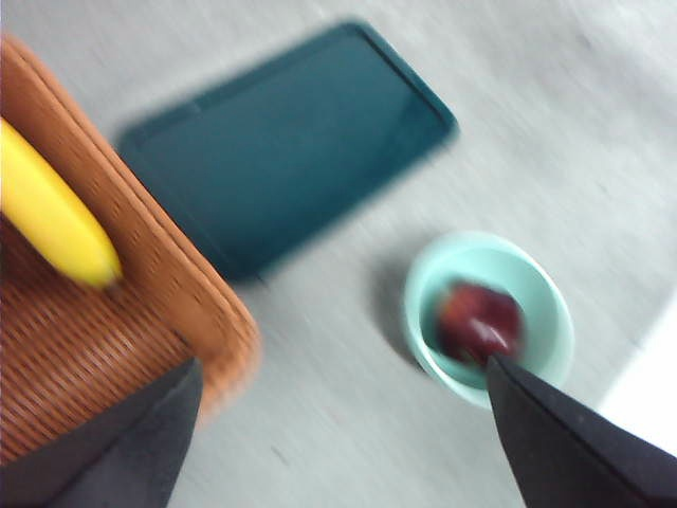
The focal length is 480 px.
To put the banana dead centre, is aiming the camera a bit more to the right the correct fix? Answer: no
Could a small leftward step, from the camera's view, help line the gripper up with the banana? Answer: yes
